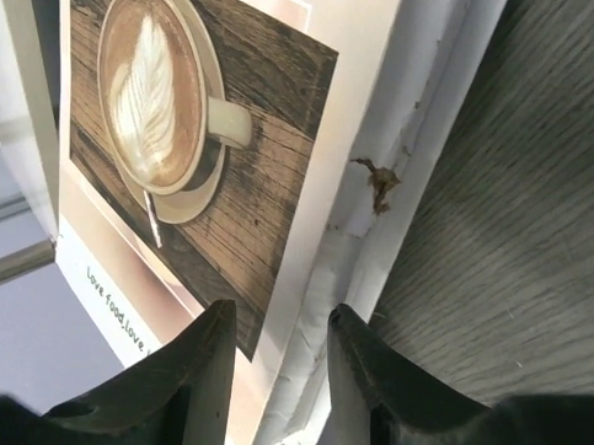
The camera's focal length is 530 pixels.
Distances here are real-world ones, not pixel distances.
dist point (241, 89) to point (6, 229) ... 94.9 cm
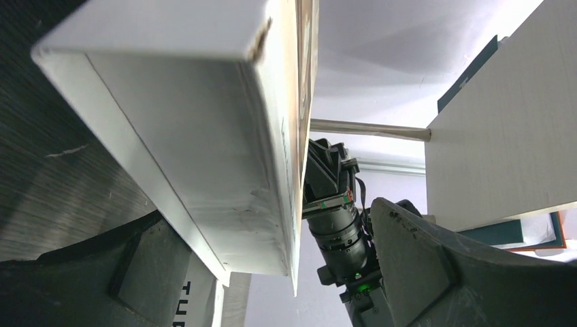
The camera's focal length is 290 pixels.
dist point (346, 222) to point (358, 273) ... 6.8 cm
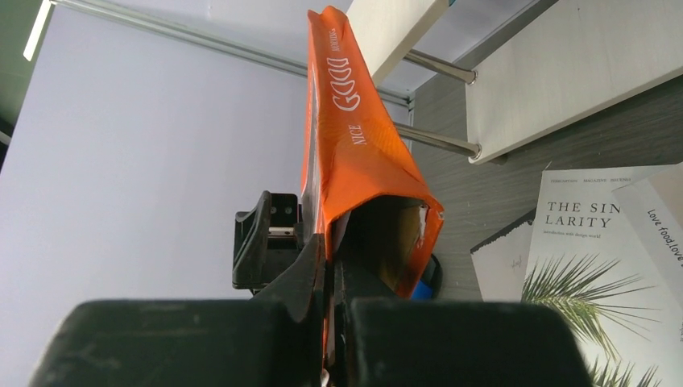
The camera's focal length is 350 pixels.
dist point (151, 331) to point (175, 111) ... 94.1 cm
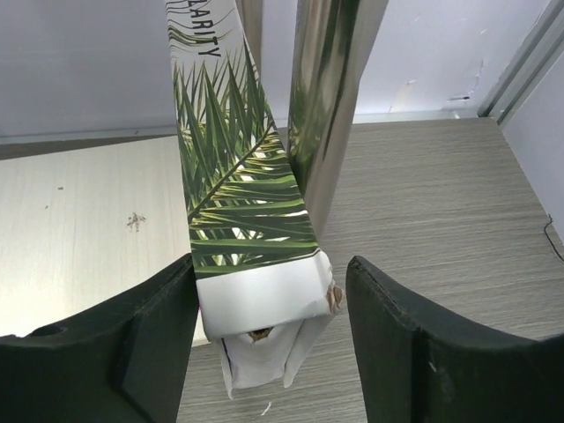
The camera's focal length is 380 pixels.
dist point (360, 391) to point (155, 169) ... 26.3 cm
